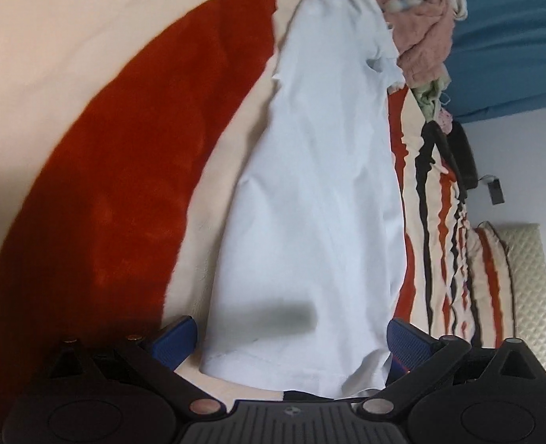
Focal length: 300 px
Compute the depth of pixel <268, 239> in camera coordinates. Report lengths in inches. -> 7.4
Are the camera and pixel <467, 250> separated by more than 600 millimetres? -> yes
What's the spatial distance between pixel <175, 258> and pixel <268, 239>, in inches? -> 2.4
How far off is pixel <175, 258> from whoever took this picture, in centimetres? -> 15.4
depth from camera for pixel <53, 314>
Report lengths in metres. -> 0.096
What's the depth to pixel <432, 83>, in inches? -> 48.3
